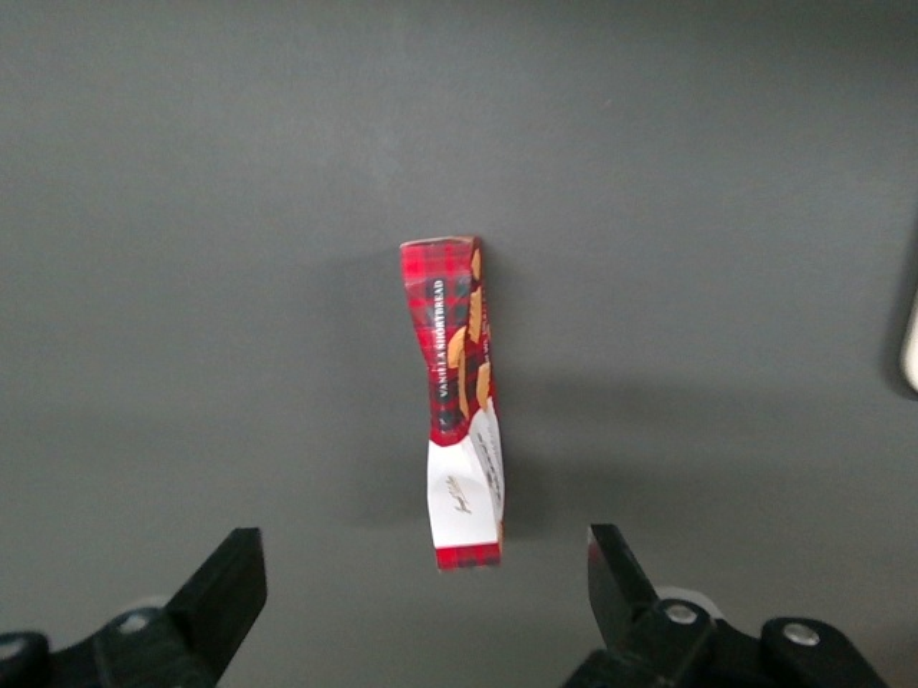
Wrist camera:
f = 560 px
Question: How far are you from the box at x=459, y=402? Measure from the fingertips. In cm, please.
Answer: About 18.4 cm from the box at x=459, y=402.

